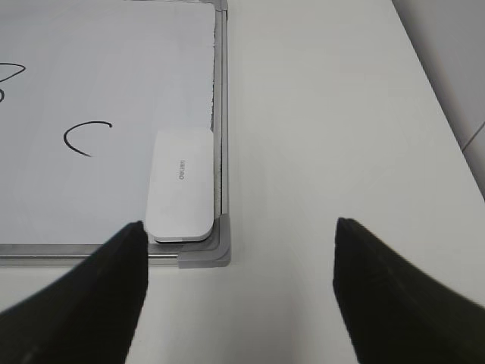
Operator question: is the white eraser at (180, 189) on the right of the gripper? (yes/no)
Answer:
No
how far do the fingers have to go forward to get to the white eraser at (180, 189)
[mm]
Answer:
Approximately 211 millimetres.
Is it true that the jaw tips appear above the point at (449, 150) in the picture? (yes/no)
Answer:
No.
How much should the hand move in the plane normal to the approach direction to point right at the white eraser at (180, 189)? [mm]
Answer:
Left by 53 millimetres, down by 90 millimetres.
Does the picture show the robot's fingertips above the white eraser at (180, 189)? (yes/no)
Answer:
No.
